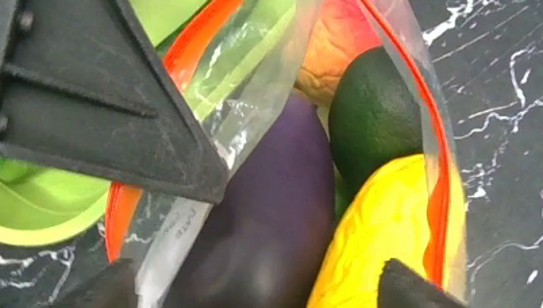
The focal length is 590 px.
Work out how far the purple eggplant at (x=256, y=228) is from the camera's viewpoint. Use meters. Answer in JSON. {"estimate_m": 0.208}
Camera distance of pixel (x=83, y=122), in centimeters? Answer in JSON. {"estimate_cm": 17.8}
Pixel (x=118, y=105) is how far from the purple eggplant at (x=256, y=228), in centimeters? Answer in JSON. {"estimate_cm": 6.5}
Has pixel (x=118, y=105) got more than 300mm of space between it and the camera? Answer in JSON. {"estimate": false}
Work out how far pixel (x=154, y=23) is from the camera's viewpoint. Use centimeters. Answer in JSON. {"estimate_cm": 42.2}
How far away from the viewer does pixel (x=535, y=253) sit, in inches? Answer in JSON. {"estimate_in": 15.8}
